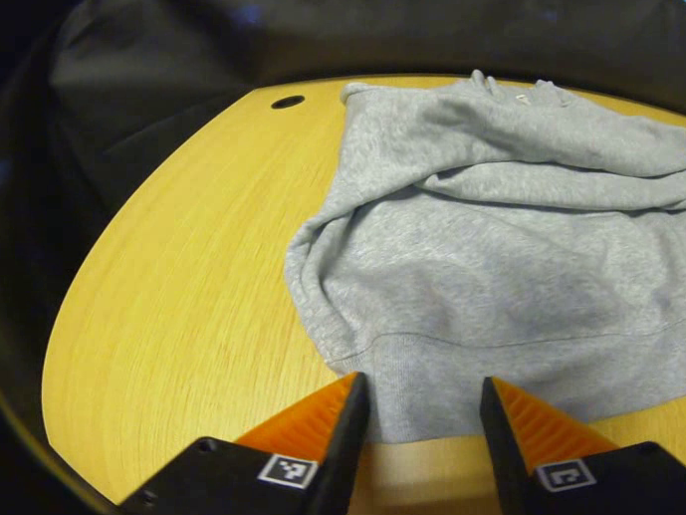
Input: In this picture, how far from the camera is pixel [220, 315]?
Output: 194 mm
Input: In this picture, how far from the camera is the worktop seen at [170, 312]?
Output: 204 mm
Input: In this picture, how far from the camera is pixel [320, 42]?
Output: 428 mm
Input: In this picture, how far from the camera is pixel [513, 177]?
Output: 204 mm
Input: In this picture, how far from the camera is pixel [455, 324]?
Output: 150 mm
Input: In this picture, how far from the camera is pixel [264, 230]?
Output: 239 mm
